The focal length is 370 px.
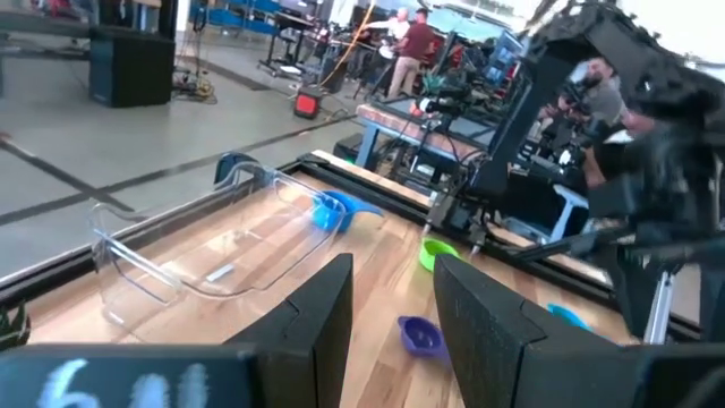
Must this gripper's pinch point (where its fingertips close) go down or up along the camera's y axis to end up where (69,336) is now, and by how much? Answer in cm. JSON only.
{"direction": "down", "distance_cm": 9.8}

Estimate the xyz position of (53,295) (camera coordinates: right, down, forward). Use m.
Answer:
(-0.309, 0.088, 0.361)

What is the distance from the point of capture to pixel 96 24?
301.0 cm

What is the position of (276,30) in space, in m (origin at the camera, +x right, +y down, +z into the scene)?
(-1.271, -2.560, 5.280)

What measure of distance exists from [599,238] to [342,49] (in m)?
5.18

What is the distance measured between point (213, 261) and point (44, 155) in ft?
8.13

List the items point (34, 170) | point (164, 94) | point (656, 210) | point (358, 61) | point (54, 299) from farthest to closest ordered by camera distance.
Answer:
point (358, 61) > point (164, 94) > point (34, 170) > point (54, 299) > point (656, 210)

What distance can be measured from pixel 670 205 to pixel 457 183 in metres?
0.47

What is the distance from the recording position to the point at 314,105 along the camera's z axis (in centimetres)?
486.8

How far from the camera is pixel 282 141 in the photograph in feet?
12.27

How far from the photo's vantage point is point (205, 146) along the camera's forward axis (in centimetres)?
304.4

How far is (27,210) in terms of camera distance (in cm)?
174.9

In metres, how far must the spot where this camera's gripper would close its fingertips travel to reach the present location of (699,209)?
0.34

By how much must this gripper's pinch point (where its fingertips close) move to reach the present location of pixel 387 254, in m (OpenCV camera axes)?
(0.030, 0.063, 0.526)

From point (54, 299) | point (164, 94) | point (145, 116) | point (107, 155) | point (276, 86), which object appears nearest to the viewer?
point (54, 299)

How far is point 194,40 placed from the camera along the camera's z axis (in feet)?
15.81

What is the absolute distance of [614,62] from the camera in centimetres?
44.6

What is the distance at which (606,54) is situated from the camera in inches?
18.19

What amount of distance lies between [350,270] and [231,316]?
0.36 metres

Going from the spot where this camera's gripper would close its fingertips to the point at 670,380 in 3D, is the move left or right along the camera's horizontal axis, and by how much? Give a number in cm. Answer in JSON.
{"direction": "right", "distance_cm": 2.0}

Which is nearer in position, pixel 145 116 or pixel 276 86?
pixel 145 116

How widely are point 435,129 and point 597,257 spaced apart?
1565 mm

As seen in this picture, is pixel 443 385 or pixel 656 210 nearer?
pixel 656 210

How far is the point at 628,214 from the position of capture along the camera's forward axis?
1.040 ft

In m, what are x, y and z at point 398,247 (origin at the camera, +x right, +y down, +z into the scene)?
(0.060, 0.074, 0.669)

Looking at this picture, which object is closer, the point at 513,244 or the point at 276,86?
the point at 513,244

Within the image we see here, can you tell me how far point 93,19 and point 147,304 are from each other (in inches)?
156.43
